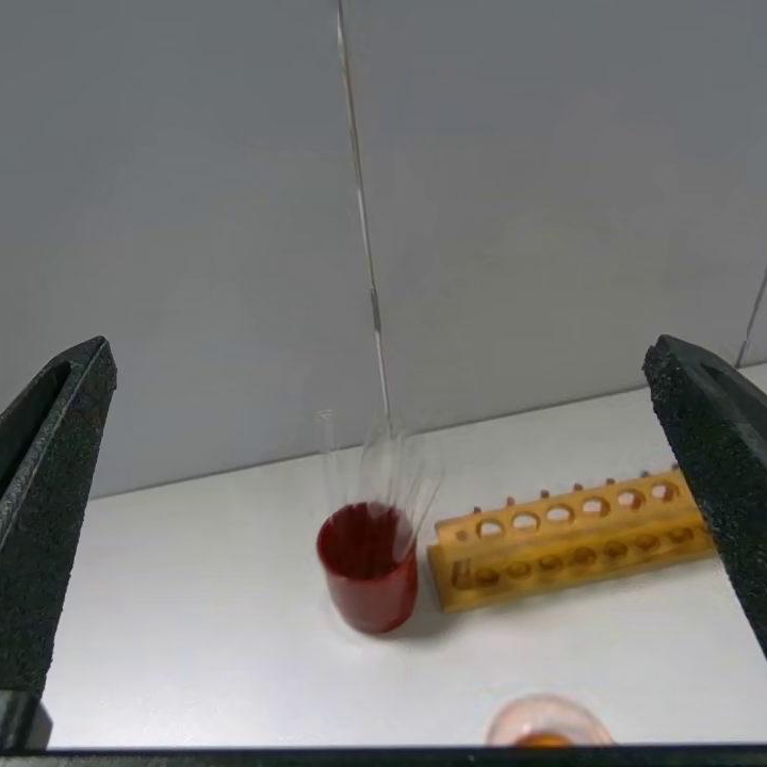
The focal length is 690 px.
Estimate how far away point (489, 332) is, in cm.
68.3
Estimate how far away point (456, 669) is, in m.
0.559
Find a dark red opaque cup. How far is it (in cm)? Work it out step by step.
Pixel: (373, 582)
Edges: (353, 504), (391, 628)
Span in the image = √((391 − 353)² + (628 − 504)²) = 130 px
Physical span ≈ 10.7 cm
Depth = focal length × physical span ÷ span in the image = 690 × 10.7 ÷ 130 = 56.8 cm
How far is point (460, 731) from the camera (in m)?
0.521
